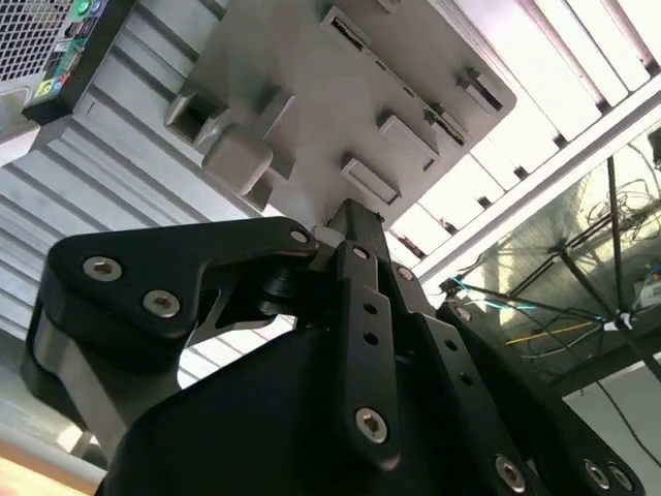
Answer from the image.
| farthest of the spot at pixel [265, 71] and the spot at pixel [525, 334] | spot at pixel [525, 334] |
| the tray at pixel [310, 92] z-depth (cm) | 32.7 |
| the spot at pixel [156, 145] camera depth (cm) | 36.2 |
